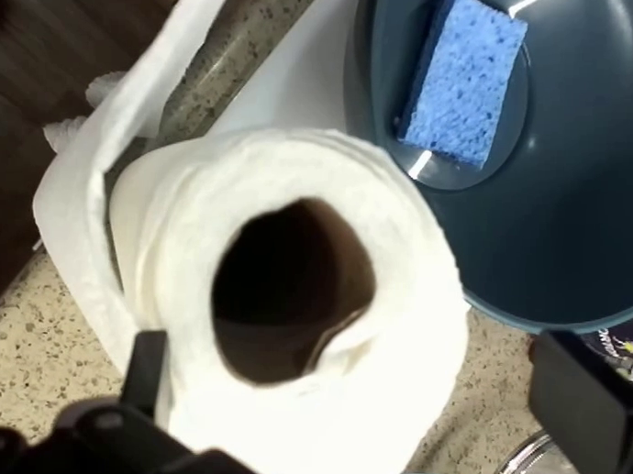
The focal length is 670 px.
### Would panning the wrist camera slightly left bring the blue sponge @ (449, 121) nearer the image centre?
no

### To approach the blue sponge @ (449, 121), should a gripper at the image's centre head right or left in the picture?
right

